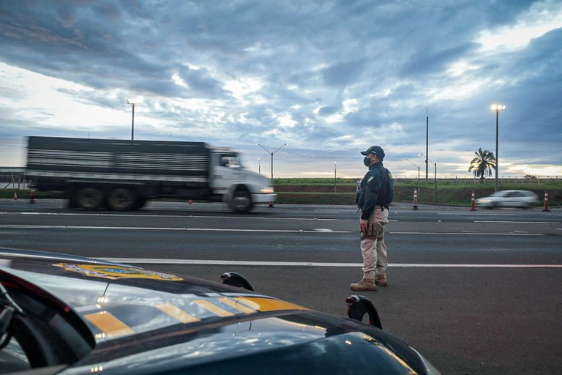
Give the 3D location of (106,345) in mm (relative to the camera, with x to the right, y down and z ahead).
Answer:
(-475, 429, 1265)

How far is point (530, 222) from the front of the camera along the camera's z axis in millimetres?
17328

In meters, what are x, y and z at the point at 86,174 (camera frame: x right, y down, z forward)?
(-8.26, -0.54, 19.77)

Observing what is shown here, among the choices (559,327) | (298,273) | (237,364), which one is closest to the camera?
(237,364)

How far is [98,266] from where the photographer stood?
6.97ft

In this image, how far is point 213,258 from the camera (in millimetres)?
8352

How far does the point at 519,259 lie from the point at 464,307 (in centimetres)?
421

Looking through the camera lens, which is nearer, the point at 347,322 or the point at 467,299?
the point at 347,322

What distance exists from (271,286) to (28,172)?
17.4 metres

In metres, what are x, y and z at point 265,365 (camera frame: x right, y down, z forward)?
(-0.04, 0.50, 1.31)

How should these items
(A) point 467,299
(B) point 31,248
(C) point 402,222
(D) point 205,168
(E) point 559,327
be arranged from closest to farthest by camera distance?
(E) point 559,327 < (A) point 467,299 < (B) point 31,248 < (C) point 402,222 < (D) point 205,168

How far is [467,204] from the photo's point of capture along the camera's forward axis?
40.2m

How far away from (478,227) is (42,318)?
1541 centimetres

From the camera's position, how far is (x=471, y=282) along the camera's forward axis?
6.67 metres

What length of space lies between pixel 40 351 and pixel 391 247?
30.7 ft

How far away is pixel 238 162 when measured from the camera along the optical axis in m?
20.3

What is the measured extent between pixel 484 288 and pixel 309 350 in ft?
18.2

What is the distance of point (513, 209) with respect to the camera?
3100cm

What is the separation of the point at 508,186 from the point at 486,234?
43641mm

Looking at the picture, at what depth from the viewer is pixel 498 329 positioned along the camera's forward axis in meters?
4.49

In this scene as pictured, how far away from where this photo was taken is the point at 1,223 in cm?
1341

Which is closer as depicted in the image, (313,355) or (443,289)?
(313,355)

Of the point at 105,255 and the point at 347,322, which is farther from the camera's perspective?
the point at 105,255
